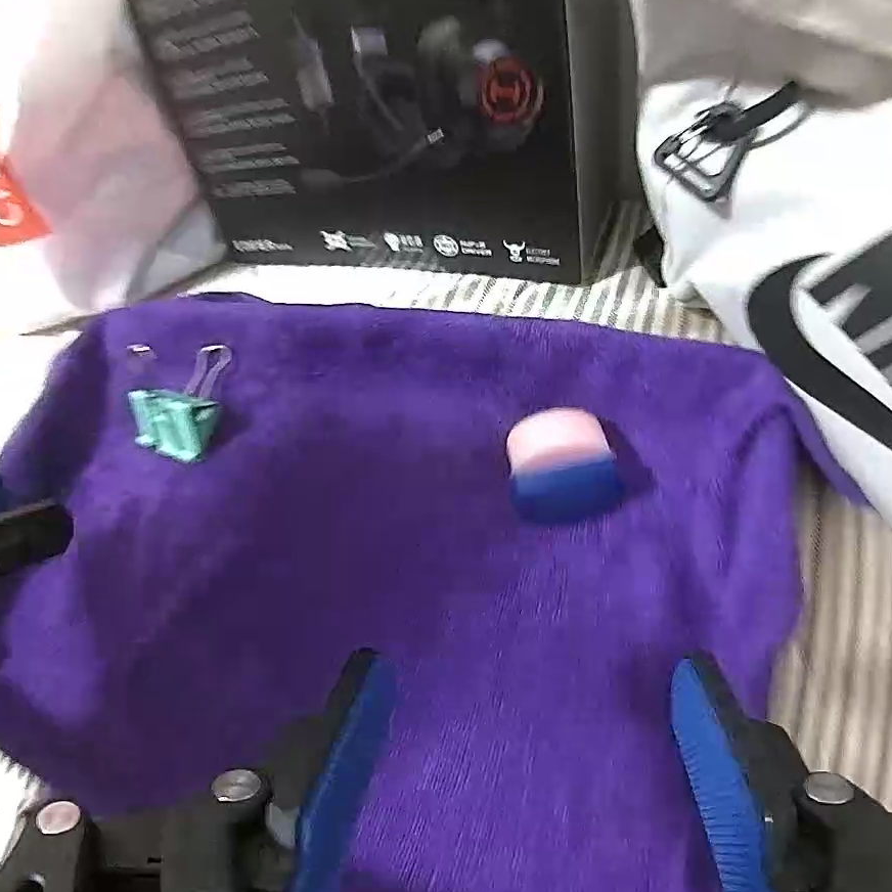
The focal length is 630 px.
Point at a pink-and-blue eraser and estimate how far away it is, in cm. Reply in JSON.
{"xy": [562, 465], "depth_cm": 20.5}
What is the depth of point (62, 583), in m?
0.223
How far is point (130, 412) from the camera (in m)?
0.266
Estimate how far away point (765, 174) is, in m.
0.175
